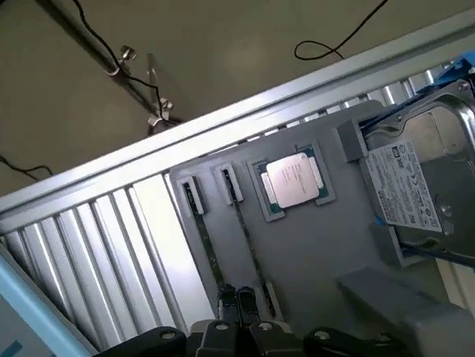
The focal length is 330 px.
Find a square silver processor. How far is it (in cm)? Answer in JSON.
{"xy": [291, 174], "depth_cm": 28.7}
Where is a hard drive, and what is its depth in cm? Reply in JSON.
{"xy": [418, 170], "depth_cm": 20.2}
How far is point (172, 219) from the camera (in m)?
0.319
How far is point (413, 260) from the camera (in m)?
0.257
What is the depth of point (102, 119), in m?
1.193
